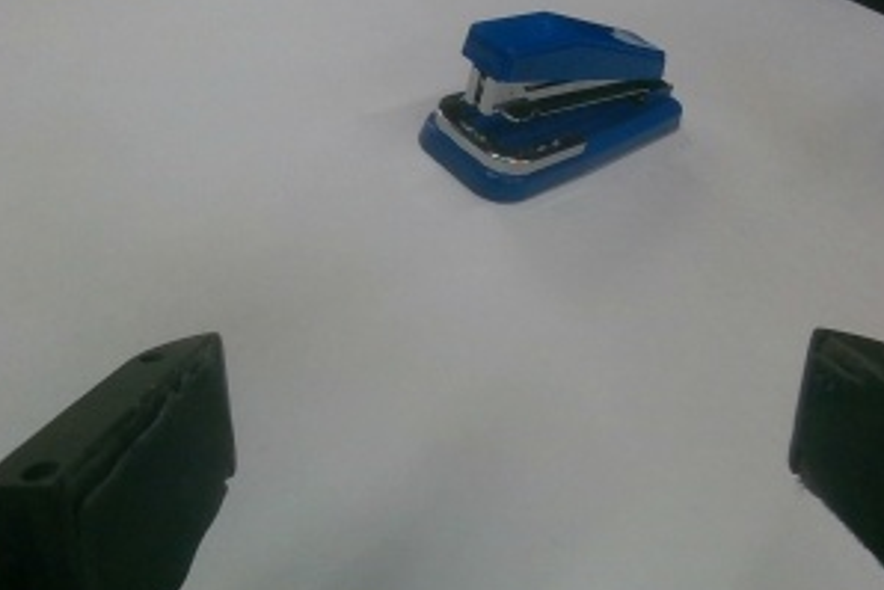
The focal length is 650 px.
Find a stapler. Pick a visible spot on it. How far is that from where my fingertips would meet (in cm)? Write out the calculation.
Where the fingertips would meet: at (503, 363), depth ≈ 11.4 cm
Stapler: at (565, 105), depth ≈ 26.5 cm
Ahead = object depth − fingertip depth = 26.5 − 11.4 = 15.1 cm
Right of the fingertips ≈ 3.8 cm
Down from the fingertips ≈ -9.6 cm
Distance = √(ahead² + right² + down²) = √(15.1² + 3.8² + (-9.6)²) = 18.3 cm
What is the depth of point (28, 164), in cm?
22.4
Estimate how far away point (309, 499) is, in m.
0.16
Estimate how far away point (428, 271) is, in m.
0.22
